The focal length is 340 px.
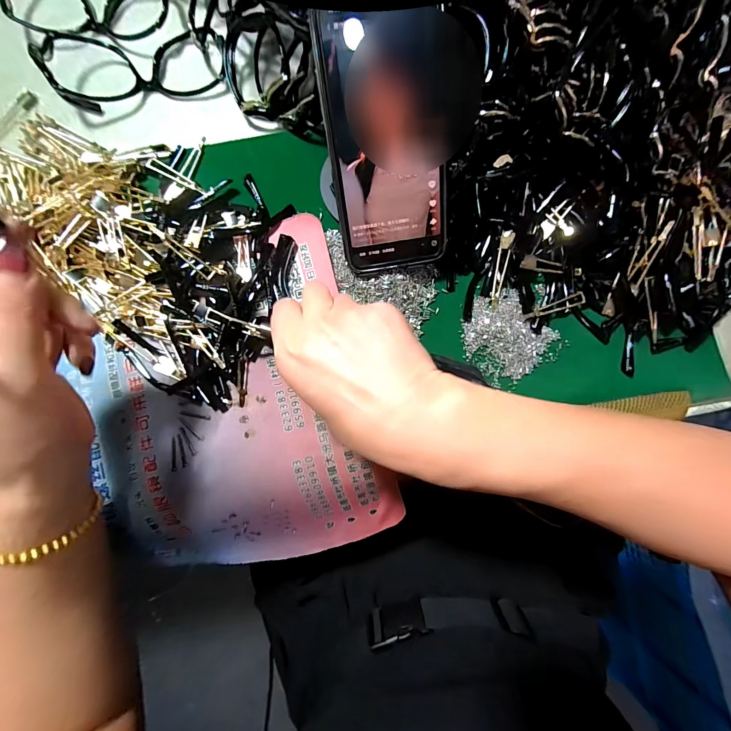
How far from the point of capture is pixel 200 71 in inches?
12.01

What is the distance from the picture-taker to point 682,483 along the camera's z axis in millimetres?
169

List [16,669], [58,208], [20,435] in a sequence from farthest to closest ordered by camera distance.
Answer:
[58,208] > [16,669] > [20,435]

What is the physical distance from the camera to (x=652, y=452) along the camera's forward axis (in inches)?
6.83

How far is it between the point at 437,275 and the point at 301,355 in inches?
6.08

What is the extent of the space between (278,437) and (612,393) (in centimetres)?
27.7

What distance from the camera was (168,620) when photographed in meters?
1.00

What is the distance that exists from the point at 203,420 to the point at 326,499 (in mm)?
116

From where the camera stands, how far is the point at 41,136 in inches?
11.56

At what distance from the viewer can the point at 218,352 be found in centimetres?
26.0

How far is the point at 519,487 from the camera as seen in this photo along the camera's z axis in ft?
0.53

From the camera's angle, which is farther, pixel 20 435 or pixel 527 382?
pixel 527 382

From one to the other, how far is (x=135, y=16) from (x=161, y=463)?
39.9 cm

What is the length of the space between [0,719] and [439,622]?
0.994 feet

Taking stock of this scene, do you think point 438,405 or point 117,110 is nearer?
point 438,405

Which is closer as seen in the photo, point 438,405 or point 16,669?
point 438,405

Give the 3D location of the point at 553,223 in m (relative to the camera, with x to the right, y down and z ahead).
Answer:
(0.151, -0.114, 0.270)

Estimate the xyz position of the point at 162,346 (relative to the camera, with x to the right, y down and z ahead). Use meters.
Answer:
(-0.164, -0.015, 0.272)

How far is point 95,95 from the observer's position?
300 mm

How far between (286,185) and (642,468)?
31.8 cm

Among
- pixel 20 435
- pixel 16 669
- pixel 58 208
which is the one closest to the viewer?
pixel 20 435

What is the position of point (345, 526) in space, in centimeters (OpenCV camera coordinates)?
(-1.7, 14.1, 29.5)

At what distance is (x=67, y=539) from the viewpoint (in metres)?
0.19
